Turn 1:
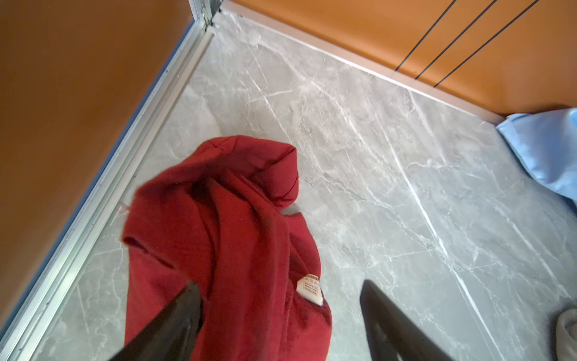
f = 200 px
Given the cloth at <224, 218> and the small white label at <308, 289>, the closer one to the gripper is the cloth.
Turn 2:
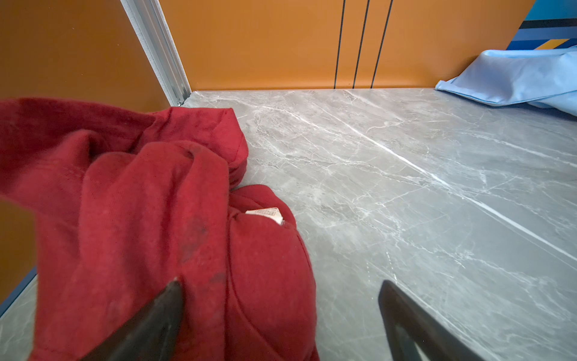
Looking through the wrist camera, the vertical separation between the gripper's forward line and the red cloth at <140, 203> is 3 centimetres up.
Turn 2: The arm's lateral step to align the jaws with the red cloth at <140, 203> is 7 centimetres left.
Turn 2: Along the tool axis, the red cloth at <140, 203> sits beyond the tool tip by 3 centimetres.
